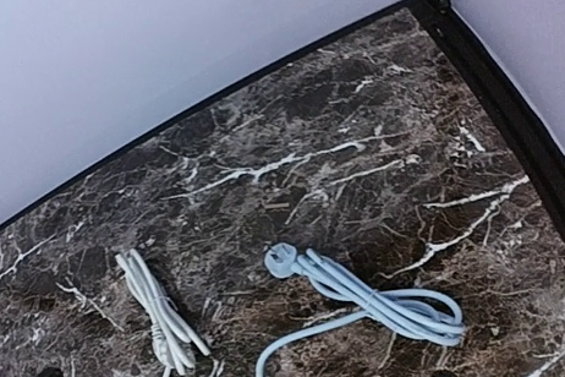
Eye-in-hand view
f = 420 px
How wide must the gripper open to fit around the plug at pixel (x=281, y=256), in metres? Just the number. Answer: 0.033
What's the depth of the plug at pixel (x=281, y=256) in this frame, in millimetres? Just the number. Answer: 433
